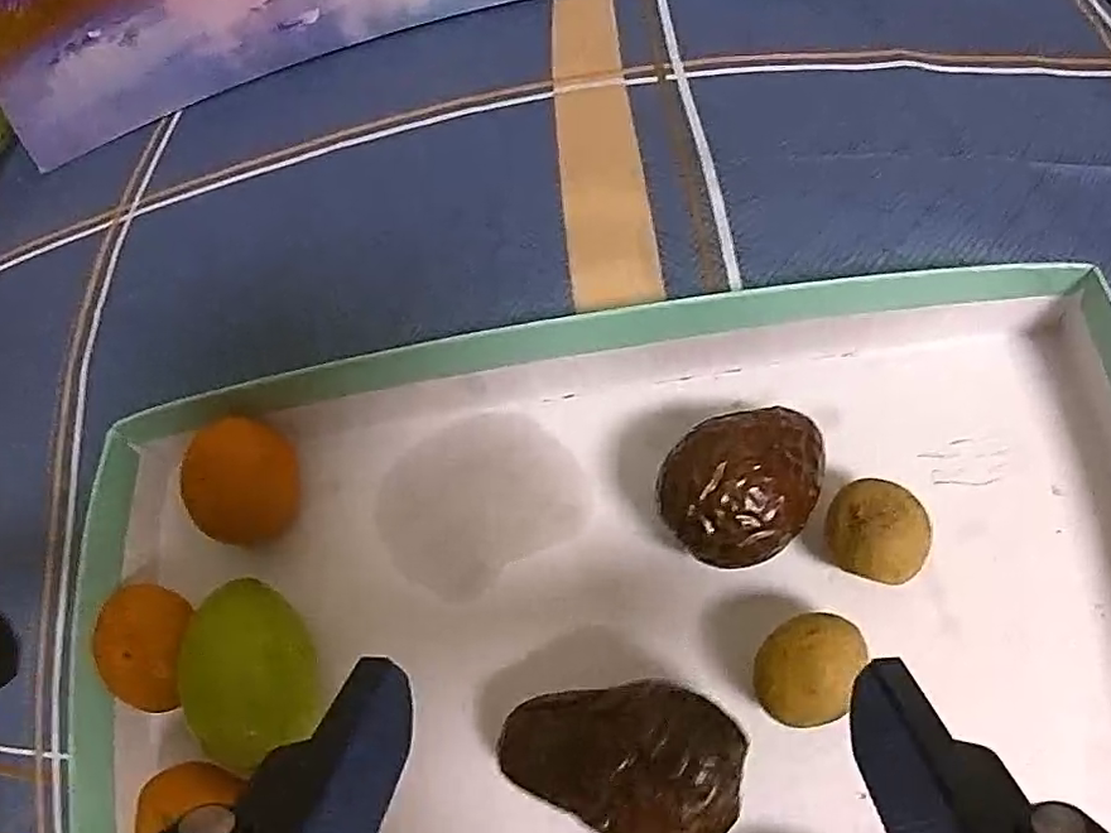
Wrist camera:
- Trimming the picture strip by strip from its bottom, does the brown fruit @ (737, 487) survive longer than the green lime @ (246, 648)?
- Yes.
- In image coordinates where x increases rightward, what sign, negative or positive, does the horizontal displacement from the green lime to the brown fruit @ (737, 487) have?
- Positive.
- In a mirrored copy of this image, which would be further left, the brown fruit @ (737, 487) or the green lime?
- The brown fruit.
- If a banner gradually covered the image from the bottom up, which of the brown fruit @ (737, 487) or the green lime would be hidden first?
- The green lime.
